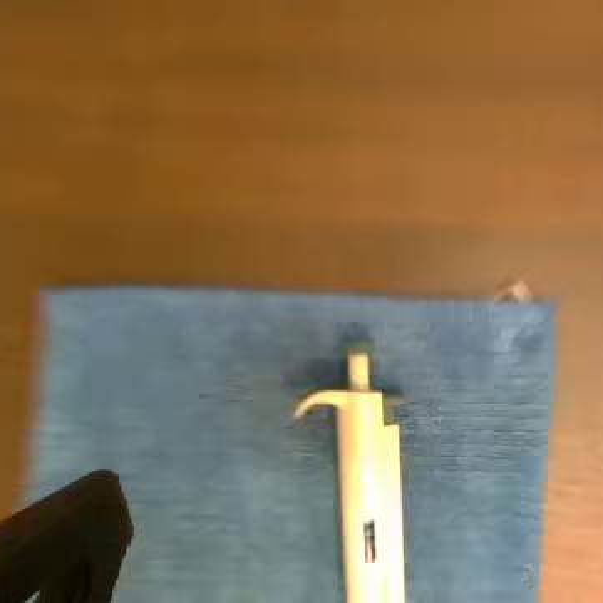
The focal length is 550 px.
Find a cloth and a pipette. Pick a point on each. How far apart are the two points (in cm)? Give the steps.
Cloth: at (186, 417), depth ≈ 29.9 cm
Pipette: at (372, 486), depth ≈ 26.8 cm
Gap across the image ≈ 10.6 cm
Depth gap = 29.9 − 26.8 = 3.1 cm
Total distance = √(gap across the image² + depth gap²) = √(10.6² + 3.1²) = 11.0 cm
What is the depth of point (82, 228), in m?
0.310
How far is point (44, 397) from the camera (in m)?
0.303
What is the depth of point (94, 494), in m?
0.091
